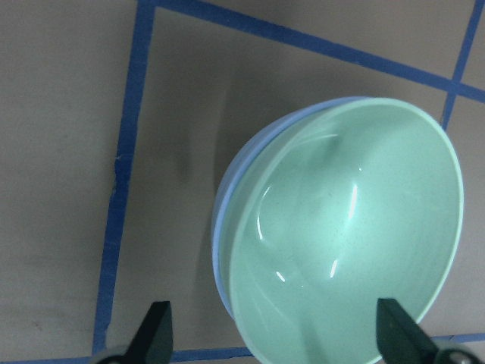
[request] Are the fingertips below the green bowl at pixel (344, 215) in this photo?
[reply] yes
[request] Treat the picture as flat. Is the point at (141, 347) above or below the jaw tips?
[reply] below
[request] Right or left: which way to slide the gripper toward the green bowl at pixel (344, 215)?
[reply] right
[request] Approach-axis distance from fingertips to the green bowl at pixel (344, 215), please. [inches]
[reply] 4.0
